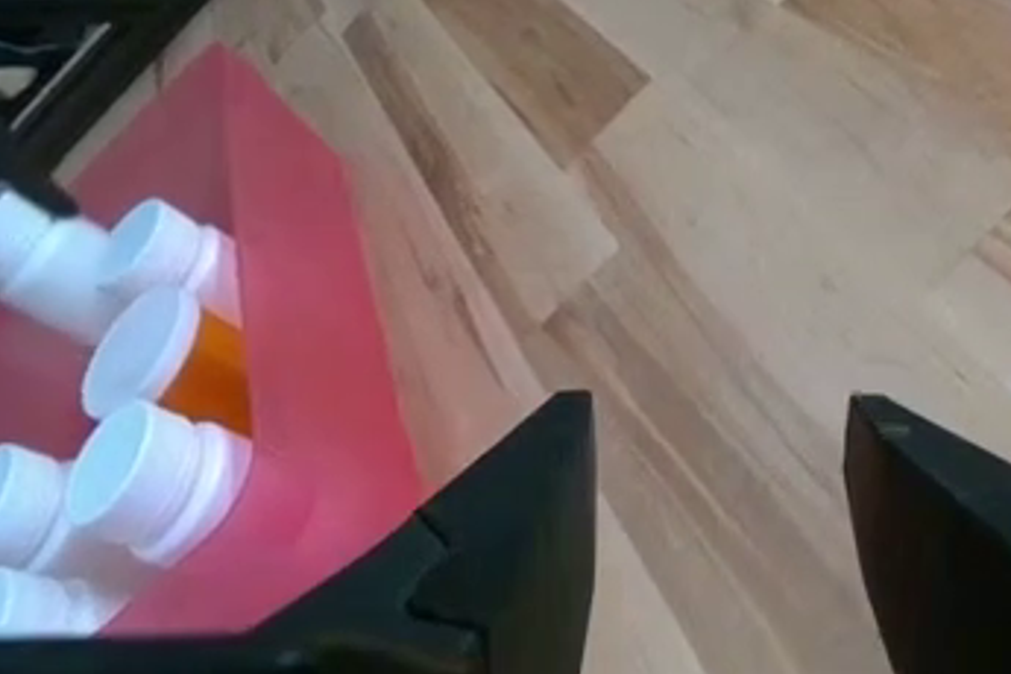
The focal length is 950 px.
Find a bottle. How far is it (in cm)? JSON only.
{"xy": [162, 467], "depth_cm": 24.9}
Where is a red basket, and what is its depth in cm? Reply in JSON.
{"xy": [238, 165], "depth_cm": 31.8}
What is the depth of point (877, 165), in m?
0.249
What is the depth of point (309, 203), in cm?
35.4
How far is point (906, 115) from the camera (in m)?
0.252
